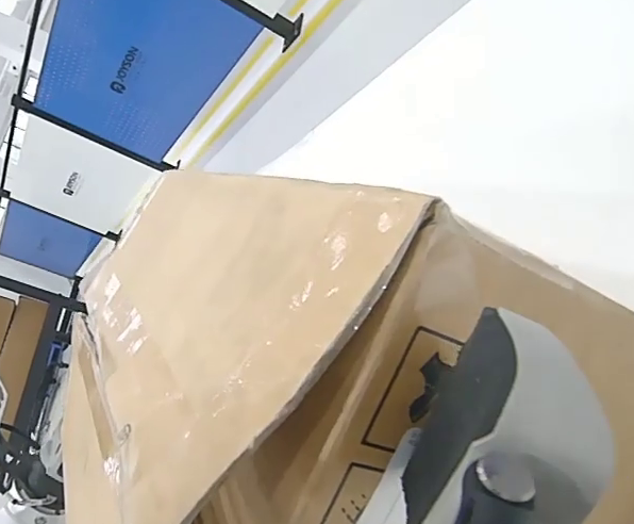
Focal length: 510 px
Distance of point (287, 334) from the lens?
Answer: 13.9 cm.
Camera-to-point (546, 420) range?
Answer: 8.6 cm.
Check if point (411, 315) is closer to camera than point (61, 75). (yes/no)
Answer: Yes.
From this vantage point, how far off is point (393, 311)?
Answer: 12.9 cm.
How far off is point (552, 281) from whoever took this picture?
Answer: 14.9 cm.
